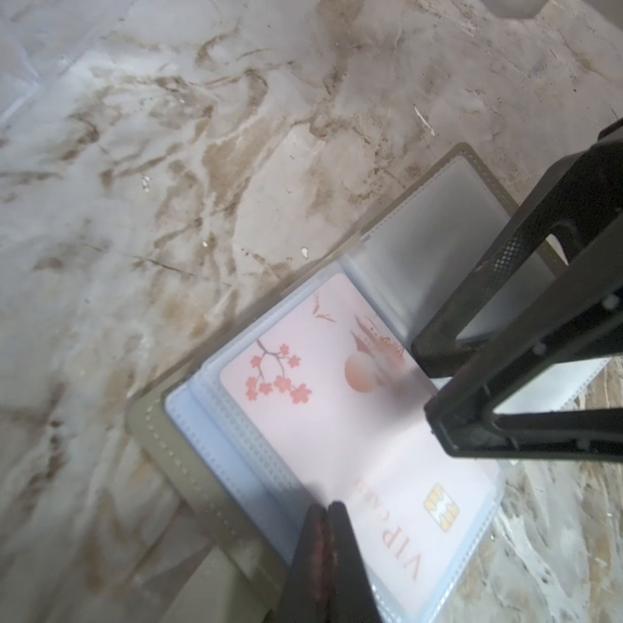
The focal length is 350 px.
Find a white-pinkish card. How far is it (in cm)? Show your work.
Pixel: (327, 383)
Edges: (277, 323), (459, 546)
Apparent size = √((459 − 277)² + (546 − 323)²) = 288 px
Physical size ≈ 9.0 cm
Distance = focal length × physical size ÷ apparent size = 350 × 9.0 ÷ 288 = 10.9 cm
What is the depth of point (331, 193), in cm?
14.6
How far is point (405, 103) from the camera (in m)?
0.184
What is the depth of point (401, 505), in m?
0.110
